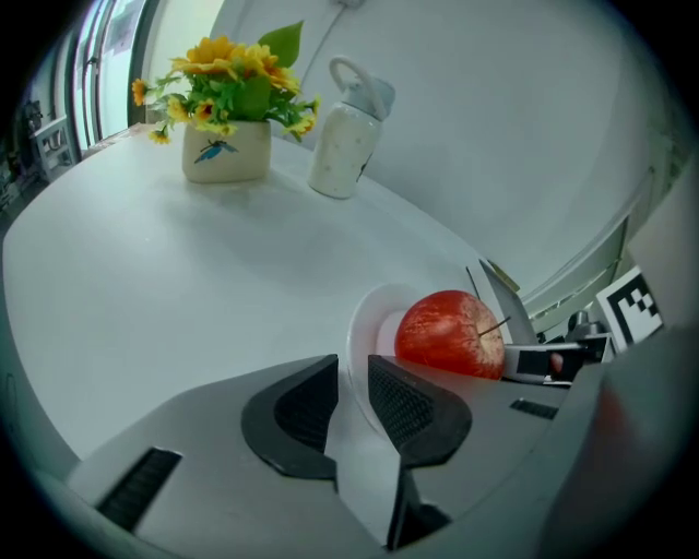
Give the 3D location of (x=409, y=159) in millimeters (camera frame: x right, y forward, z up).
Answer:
(190, 459, 390)

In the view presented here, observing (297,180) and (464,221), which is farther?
(464,221)

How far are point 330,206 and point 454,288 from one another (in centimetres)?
24.2

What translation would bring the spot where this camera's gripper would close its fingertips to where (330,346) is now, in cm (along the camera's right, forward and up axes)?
(-2.3, 0.5, 0.3)

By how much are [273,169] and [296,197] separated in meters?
0.086

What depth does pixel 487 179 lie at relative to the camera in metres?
0.459

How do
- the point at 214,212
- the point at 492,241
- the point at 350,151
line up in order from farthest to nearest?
the point at 492,241
the point at 350,151
the point at 214,212

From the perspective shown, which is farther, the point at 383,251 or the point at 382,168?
the point at 382,168

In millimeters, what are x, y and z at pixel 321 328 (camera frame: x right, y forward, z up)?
(-22, 120, -38)

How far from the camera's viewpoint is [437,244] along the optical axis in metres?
0.337

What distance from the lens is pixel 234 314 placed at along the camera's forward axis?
0.096 m

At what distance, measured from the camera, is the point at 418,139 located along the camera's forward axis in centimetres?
40.5

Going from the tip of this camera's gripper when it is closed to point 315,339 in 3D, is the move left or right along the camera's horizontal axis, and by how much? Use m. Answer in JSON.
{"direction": "left", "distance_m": 0.034}

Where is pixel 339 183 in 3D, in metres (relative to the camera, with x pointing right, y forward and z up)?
(-0.018, 0.226, 0.140)

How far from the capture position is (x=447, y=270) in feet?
0.927

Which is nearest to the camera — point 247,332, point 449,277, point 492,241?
point 247,332

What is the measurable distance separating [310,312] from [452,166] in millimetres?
653

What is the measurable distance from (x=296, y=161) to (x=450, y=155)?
496mm

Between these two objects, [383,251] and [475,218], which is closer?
[383,251]

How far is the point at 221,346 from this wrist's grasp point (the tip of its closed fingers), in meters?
0.093

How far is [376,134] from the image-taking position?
0.605 ft

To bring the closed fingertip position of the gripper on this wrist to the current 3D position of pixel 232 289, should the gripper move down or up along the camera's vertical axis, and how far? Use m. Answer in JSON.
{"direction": "up", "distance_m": 0.045}

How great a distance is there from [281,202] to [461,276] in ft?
1.125

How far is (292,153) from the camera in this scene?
30.2cm

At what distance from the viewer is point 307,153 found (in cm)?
34.2

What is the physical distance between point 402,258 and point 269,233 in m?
0.175

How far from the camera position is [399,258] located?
22.7 cm
